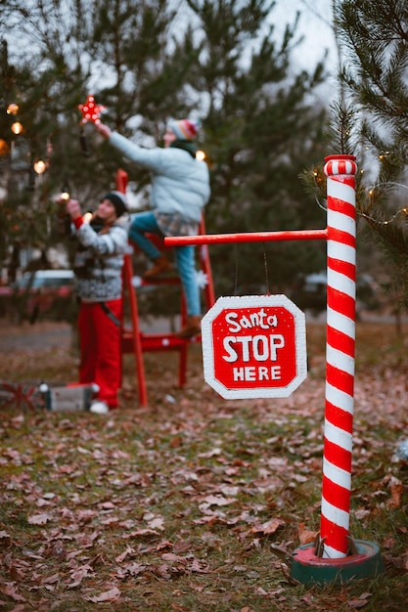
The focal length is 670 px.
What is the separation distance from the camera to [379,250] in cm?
452

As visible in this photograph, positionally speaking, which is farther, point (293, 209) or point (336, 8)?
point (293, 209)

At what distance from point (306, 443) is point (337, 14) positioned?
3.41 meters

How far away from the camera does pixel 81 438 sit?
583 centimetres

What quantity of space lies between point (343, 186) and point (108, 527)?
2446 mm

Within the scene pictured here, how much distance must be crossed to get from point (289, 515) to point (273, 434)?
1.90 meters

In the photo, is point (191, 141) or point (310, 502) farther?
point (191, 141)

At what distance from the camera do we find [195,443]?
5.76 m

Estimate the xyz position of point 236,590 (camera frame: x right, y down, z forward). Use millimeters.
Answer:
(153, 1350, 3160)

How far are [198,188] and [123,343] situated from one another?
202 centimetres

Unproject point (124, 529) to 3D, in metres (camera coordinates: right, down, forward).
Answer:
(-0.48, 1.34, 4.00)

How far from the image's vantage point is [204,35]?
10.9 meters

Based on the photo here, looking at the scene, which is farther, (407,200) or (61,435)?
(61,435)

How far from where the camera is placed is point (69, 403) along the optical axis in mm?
6910

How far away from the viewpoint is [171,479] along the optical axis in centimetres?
484

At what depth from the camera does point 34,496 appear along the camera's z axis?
14.5 feet

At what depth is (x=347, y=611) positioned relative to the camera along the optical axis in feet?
9.25

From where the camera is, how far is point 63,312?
1072 centimetres

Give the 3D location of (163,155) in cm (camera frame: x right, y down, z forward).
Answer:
(-43, -160, 712)

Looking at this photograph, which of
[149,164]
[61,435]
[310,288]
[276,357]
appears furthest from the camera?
[310,288]

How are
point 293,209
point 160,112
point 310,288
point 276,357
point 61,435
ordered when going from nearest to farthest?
point 276,357, point 61,435, point 160,112, point 293,209, point 310,288

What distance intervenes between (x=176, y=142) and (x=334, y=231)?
183 inches

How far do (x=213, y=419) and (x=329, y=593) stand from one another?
377cm
